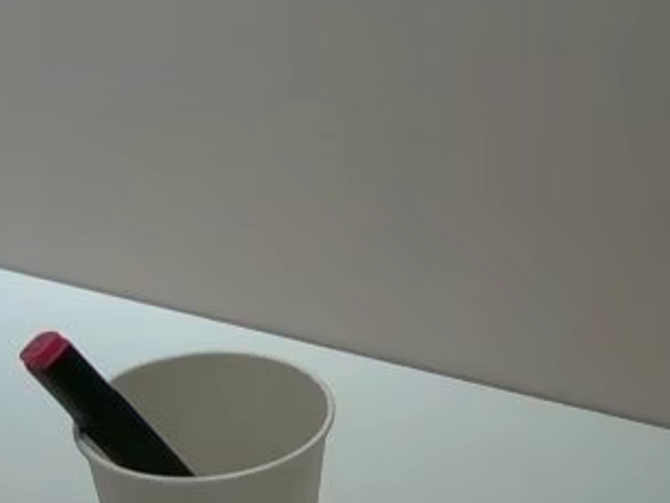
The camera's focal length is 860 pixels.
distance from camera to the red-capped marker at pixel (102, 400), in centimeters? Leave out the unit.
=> 29.6
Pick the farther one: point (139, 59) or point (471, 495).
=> point (139, 59)
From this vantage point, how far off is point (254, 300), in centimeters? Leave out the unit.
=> 60.6
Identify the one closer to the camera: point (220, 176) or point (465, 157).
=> point (465, 157)
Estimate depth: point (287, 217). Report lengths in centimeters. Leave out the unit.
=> 57.1
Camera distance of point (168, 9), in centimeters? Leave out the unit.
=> 55.3
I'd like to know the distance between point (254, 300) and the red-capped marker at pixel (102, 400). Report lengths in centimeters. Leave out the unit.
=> 31.1
